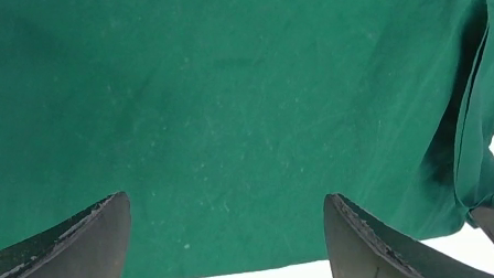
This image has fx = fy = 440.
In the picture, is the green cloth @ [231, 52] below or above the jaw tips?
above
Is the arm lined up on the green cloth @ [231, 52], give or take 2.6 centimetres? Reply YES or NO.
NO
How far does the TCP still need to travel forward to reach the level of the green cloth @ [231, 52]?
0.127 metres
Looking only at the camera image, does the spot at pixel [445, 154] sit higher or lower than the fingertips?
higher
